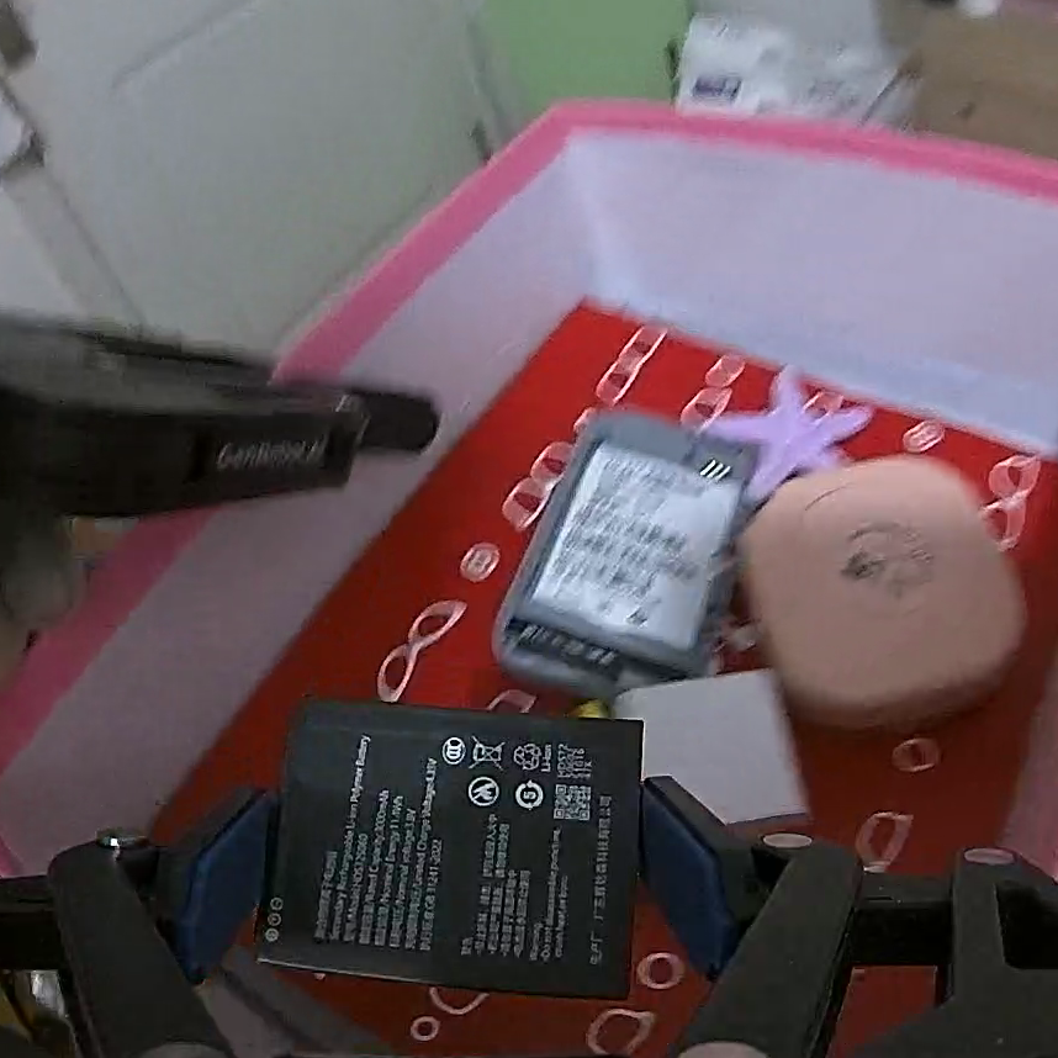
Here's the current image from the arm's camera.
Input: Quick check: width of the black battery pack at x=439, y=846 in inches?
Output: Roughly 2.0 inches.
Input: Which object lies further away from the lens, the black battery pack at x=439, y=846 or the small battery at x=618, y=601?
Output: The small battery.
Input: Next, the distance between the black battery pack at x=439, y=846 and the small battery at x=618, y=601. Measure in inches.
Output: The distance is about 5.9 inches.
